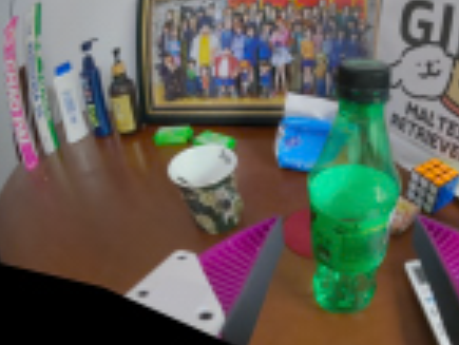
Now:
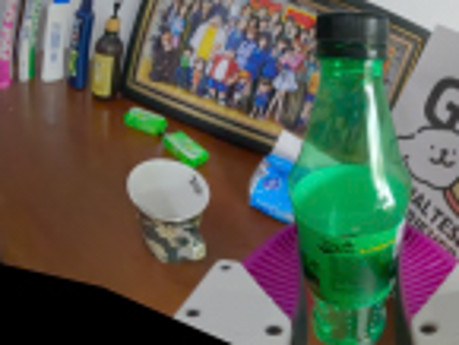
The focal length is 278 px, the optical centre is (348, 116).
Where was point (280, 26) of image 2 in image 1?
[260, 13]
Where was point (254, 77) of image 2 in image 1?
[254, 63]
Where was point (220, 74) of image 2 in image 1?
[224, 72]
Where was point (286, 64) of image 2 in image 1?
[277, 42]
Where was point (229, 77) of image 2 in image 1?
[233, 71]
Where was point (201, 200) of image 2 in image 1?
[231, 166]
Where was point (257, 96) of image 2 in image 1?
[262, 77]
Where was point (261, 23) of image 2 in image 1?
[244, 17]
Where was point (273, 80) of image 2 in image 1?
[270, 59]
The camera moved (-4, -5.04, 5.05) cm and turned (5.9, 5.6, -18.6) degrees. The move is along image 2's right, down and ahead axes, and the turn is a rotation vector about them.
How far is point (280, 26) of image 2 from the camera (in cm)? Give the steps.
Same point in image 1: (260, 13)
Lens distortion: too large to triangulate
Depth by eye ≈ 50.7 cm
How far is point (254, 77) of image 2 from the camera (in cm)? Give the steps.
Same point in image 1: (254, 63)
Lens distortion: too large to triangulate
Depth by eye ≈ 51.3 cm
